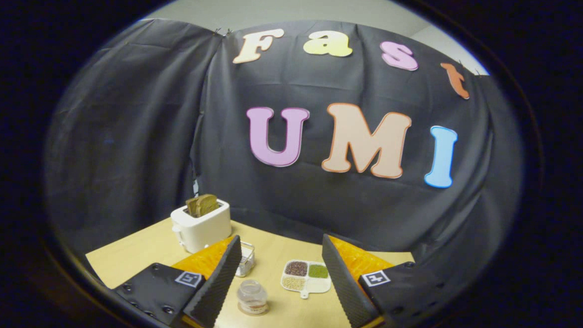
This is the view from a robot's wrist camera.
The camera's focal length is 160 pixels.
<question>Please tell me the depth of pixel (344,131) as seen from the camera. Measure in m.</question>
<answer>about 0.623 m</answer>
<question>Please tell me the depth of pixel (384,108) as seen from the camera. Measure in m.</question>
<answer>about 0.560 m</answer>
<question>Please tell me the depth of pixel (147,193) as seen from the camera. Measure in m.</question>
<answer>about 0.627 m</answer>
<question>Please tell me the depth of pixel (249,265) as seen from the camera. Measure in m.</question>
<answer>about 0.379 m</answer>
